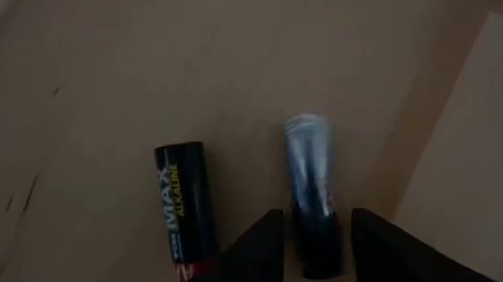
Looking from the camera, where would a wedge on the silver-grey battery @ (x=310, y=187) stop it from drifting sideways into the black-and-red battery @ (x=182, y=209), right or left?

Left.

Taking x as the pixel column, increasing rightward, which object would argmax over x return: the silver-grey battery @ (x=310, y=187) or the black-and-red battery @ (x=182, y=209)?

The silver-grey battery.

